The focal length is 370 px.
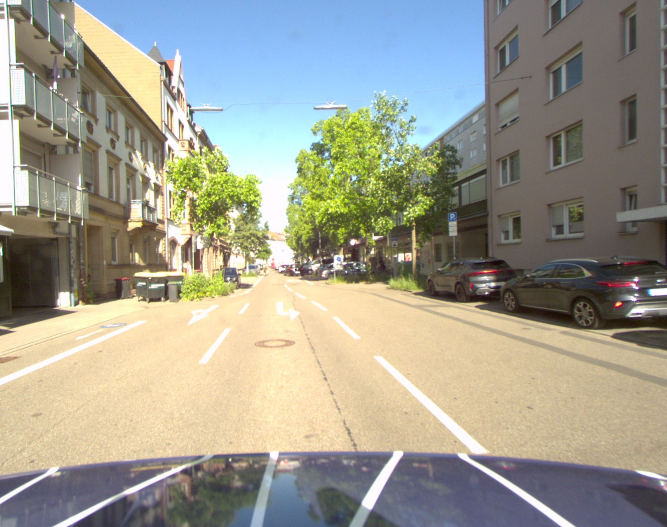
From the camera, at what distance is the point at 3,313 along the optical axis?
943 centimetres

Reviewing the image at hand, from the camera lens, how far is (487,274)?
44.0 ft

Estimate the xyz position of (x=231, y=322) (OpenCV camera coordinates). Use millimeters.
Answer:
(-3084, 1733, 10477)

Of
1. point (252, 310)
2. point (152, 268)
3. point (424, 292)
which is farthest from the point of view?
point (152, 268)

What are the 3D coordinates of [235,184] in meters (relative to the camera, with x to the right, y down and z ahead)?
(-4.92, -3.87, 17.55)

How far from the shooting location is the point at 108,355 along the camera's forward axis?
6.69 meters

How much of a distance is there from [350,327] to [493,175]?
14364 mm

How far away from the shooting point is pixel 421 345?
7583 millimetres

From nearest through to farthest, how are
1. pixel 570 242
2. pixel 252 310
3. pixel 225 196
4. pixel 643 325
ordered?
pixel 643 325, pixel 252 310, pixel 570 242, pixel 225 196

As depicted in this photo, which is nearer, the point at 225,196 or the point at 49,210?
the point at 49,210

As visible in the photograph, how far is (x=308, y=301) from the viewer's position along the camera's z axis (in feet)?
51.2

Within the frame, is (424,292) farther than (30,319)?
Yes

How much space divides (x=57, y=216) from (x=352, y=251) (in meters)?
55.8

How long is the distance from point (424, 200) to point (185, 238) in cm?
1967

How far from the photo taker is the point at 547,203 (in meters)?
16.5

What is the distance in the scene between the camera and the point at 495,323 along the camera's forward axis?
1040cm

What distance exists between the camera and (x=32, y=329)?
9164 mm

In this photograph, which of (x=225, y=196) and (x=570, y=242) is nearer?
(x=570, y=242)

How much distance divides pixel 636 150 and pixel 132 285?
21520 mm

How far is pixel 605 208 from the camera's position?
13.9 meters

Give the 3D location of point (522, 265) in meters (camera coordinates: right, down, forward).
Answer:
(8.18, 0.10, 18.03)

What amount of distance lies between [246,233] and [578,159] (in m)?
31.9

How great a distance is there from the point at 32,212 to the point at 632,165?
711 inches
